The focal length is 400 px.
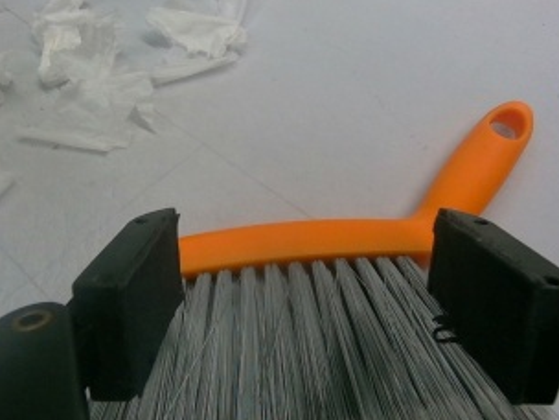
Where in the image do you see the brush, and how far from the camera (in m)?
(322,240), 0.139 m

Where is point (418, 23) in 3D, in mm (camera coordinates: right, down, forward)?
(90, -121, 261)

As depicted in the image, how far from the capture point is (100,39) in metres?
0.211

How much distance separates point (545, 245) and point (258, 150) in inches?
5.18

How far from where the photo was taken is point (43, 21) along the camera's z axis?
0.733ft

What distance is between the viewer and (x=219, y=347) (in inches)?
4.17

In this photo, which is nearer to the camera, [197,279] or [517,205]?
[197,279]

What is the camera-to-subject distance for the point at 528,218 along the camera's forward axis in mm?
180

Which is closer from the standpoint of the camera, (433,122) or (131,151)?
(131,151)

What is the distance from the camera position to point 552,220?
0.180 metres

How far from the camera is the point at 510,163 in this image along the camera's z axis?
0.185 metres

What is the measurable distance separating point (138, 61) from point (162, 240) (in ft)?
0.533

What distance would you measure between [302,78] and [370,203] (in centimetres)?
8.7

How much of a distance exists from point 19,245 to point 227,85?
0.405 ft

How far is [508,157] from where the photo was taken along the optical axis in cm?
18.4

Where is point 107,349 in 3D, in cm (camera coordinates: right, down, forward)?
(-3.0, 2.4, 6.8)

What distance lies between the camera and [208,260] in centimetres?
12.9

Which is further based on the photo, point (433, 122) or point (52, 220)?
point (433, 122)
